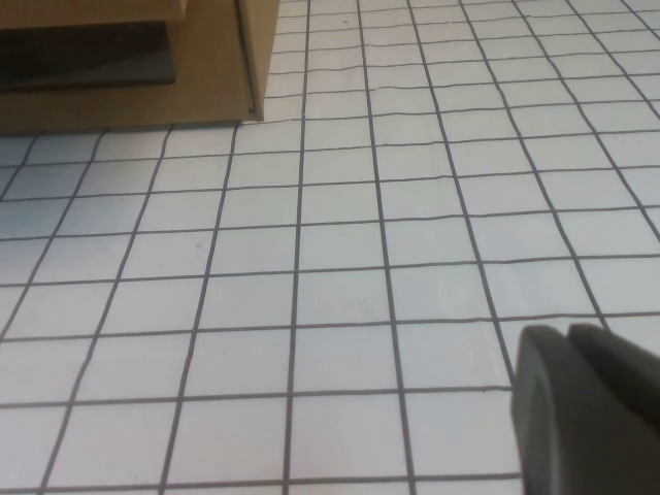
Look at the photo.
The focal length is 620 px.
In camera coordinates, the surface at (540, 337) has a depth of 4 inches.
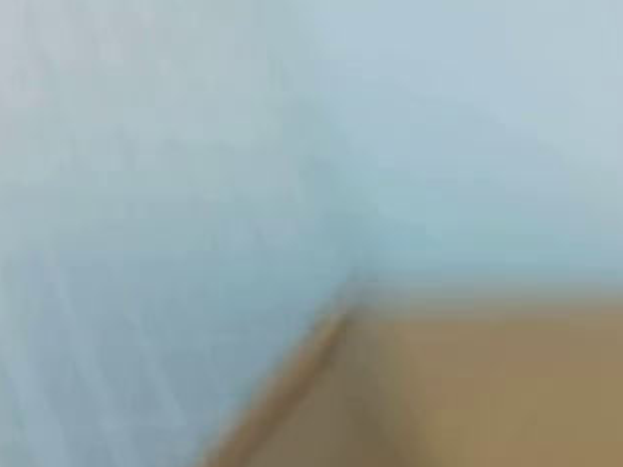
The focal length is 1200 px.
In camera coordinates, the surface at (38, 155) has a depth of 30 inches.
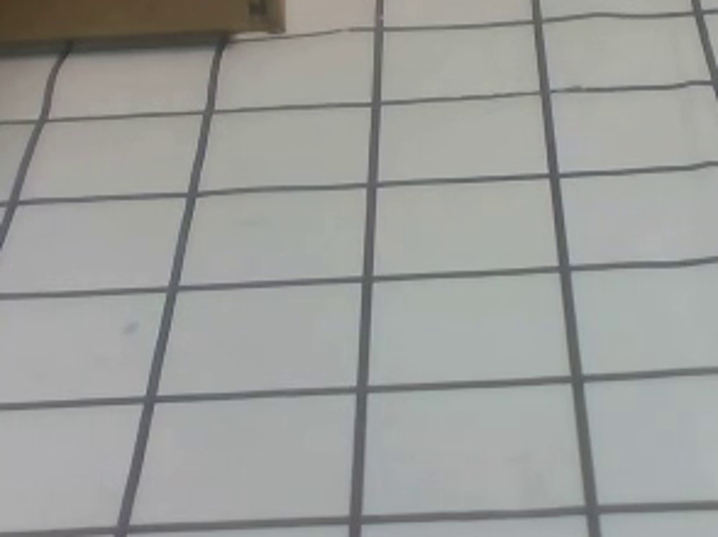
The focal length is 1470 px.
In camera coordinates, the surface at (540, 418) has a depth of 12 inches.
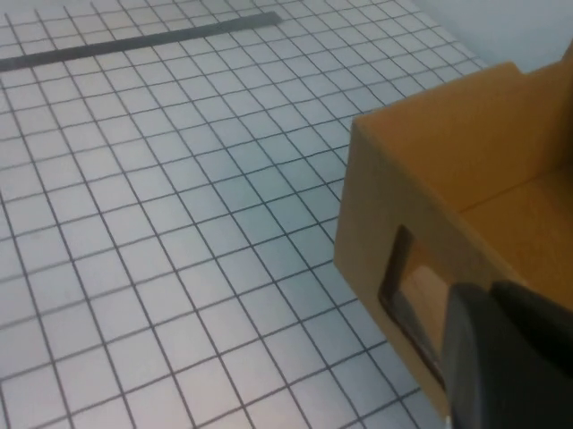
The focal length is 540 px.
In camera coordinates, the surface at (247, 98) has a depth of 25 inches.
